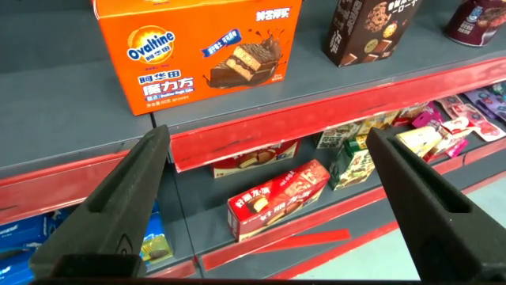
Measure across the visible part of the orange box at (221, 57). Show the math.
Actual size ~ 16.8 cm
Endpoints: (111, 57), (288, 57)
Apparent size = 288 - 111 = 177 px
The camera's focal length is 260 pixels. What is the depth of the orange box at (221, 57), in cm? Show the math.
Depth = focal length * actual size / apparent size = 260 * 16.8 / 177 = 24.7 cm
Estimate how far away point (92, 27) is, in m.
0.35
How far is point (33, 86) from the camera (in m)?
0.27
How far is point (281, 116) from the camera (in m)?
0.28
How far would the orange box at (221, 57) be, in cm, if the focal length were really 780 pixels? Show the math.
Depth = focal length * actual size / apparent size = 780 * 16.8 / 177 = 74.0 cm
